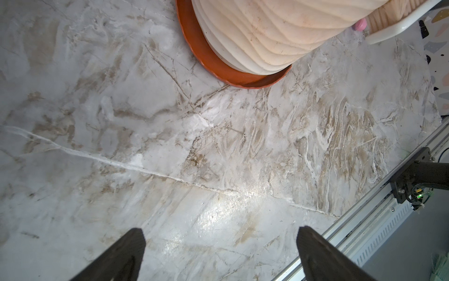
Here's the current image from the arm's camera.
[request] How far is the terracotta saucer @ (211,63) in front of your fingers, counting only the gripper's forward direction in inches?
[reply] 8.0
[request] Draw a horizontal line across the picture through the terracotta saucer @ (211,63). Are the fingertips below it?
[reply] Yes.
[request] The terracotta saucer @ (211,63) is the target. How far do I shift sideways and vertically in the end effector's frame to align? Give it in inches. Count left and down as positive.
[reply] (0.6, -3.3)
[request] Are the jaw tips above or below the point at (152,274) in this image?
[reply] Above.
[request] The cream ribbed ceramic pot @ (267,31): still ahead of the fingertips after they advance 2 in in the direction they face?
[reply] Yes.
